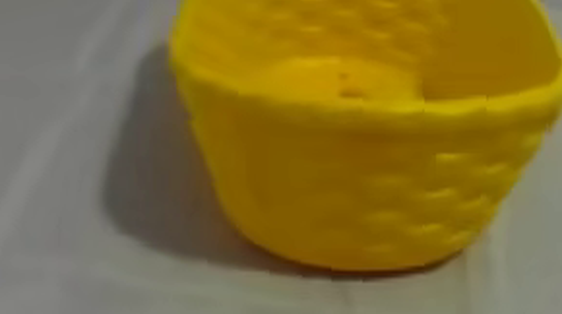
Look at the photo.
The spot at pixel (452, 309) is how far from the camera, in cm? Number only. 37.2
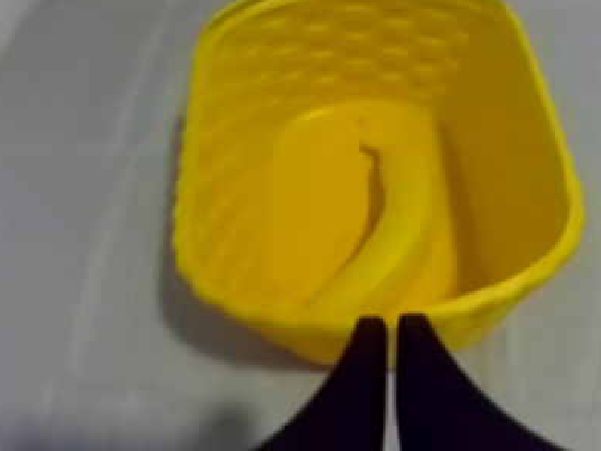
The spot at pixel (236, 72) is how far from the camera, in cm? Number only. 36.4
